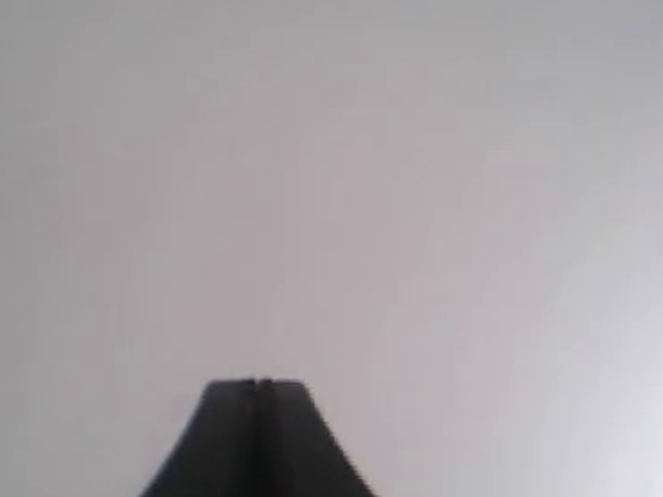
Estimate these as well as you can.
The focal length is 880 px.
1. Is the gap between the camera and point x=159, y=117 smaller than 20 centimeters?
nope
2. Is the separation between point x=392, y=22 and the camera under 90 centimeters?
yep
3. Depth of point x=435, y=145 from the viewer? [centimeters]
53.5 centimeters
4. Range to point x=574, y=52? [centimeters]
54.4 centimeters
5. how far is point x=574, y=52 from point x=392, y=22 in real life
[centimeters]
11.5 centimeters
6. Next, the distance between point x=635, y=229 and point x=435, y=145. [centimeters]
13.9 centimeters
